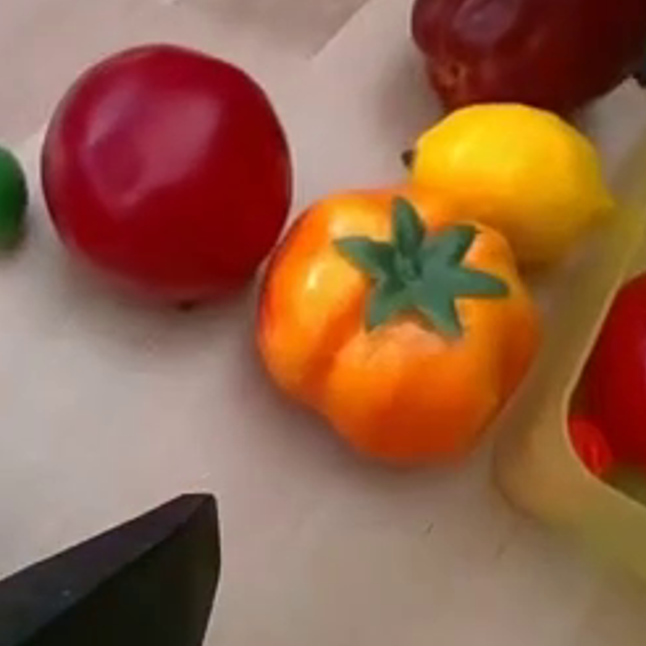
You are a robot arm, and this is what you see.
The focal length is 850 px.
Would a person carrying the lemon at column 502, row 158 over to the orange tomato at column 397, row 329 have to move it toward the right or the left side of the photo?
A) left B) right
Answer: A
Would the gripper, opening to 4 centimeters, be too small for the orange tomato at column 397, row 329?
A) Yes B) No
Answer: A
In image coordinates, must the orange tomato at column 397, row 329 move up or down to reach the lemon?
A) up B) down
Answer: A
